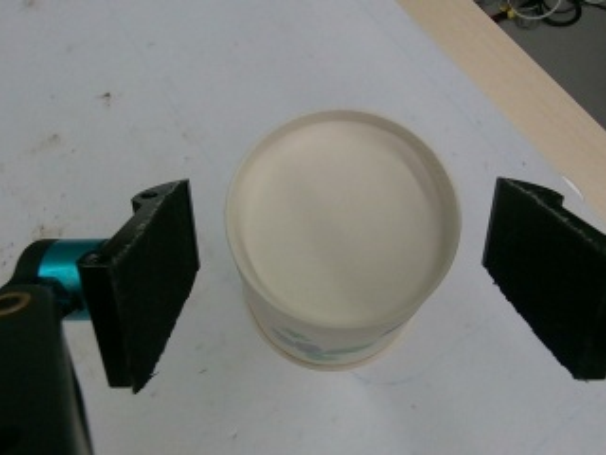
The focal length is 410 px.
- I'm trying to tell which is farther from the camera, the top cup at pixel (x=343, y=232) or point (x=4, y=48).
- point (x=4, y=48)
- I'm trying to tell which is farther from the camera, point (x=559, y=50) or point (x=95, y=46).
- point (x=559, y=50)
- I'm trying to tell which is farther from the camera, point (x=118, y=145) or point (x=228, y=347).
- point (x=118, y=145)
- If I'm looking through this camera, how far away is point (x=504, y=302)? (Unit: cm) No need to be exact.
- 27 centimeters
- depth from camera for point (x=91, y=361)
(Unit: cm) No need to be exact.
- 26 centimeters
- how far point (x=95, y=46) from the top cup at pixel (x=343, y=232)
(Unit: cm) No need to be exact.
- 34 centimeters
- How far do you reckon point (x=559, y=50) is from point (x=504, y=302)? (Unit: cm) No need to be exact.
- 117 centimeters
